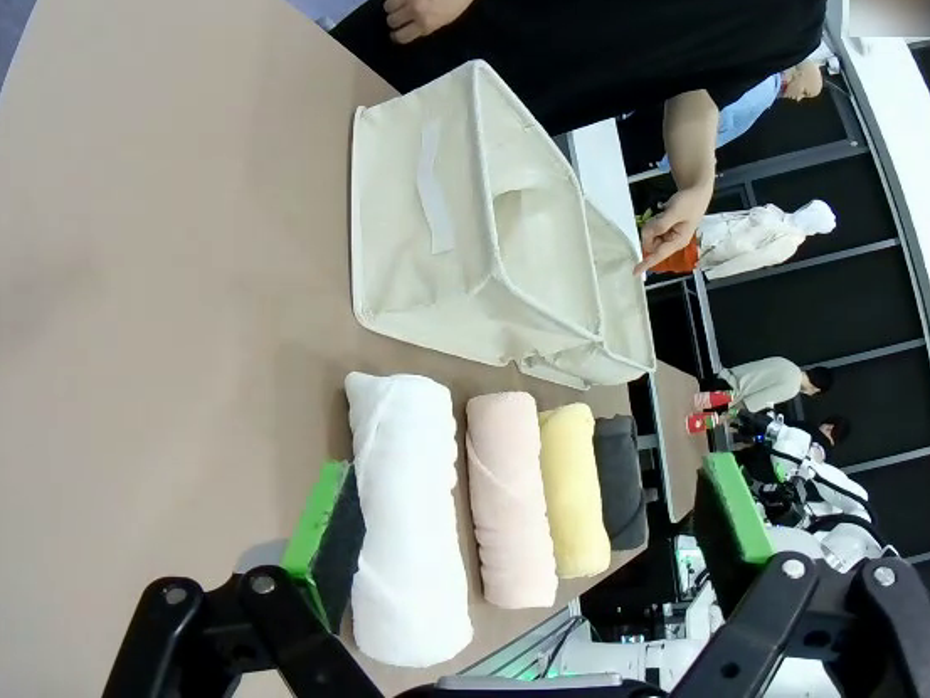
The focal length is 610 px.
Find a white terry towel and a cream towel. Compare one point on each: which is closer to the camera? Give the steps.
White terry towel: at (411, 584), depth ≈ 36.8 cm
Cream towel: at (505, 428), depth ≈ 57.8 cm
Depths: 36.8 < 57.8
Closer: white terry towel
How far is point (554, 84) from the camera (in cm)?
79.0
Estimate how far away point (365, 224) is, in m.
0.51
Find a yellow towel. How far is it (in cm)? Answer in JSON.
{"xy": [567, 458], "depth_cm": 70.7}
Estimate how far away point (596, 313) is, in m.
0.69
